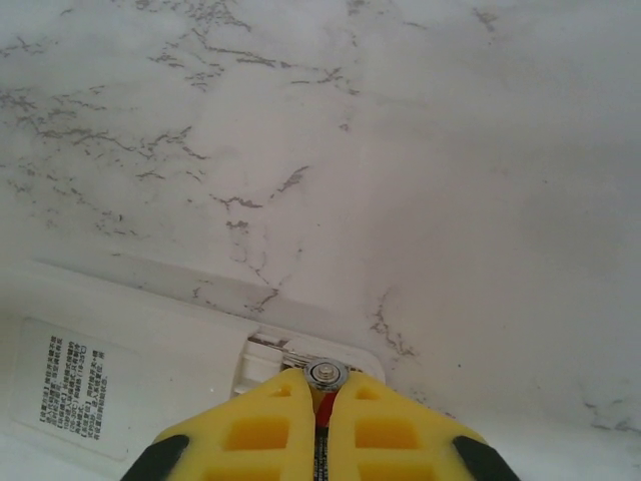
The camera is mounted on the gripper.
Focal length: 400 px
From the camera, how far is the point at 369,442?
7.1 cm
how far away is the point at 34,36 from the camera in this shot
13.4 cm
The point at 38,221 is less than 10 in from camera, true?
Yes
